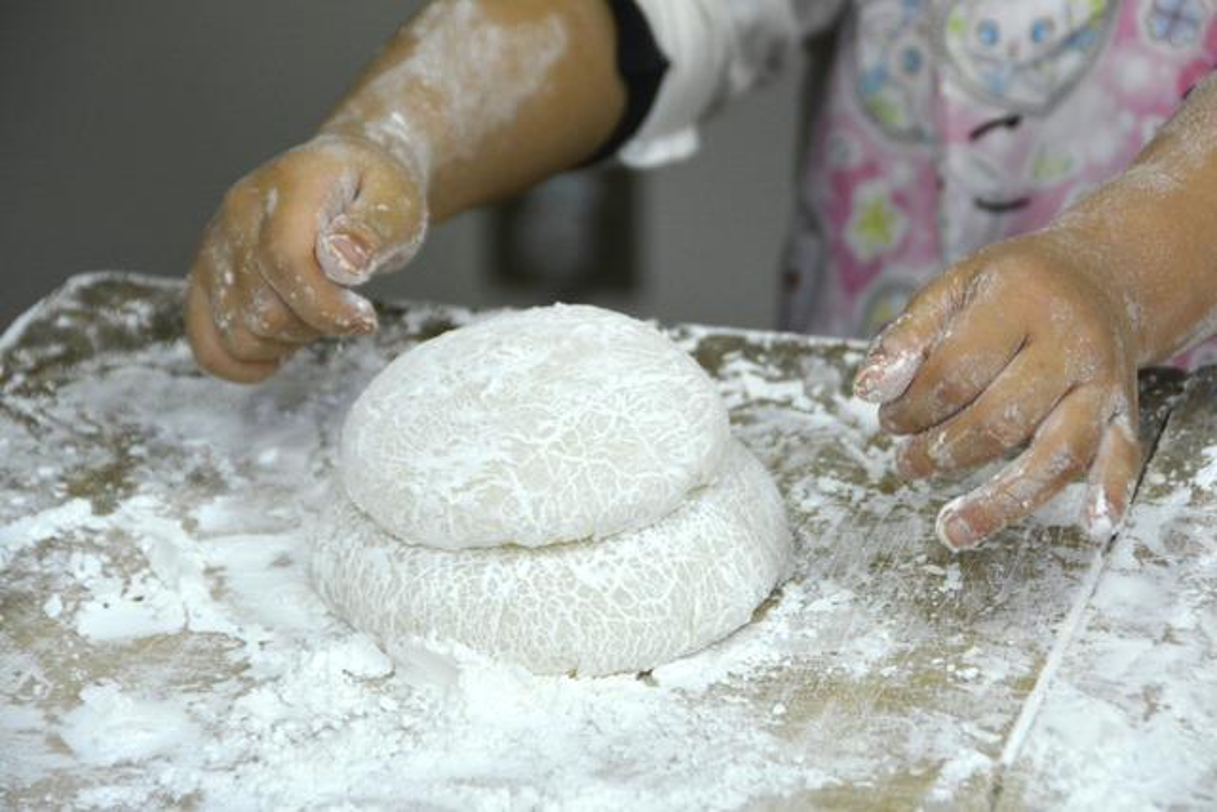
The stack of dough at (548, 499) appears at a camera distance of 66.2 centimeters.
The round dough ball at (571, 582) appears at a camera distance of 66.4 centimeters.
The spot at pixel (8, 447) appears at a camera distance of 77.6 centimeters.
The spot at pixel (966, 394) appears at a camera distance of 65.4 centimeters.
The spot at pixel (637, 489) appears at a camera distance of 66.9 centimeters.
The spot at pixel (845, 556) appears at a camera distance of 71.1 centimeters.
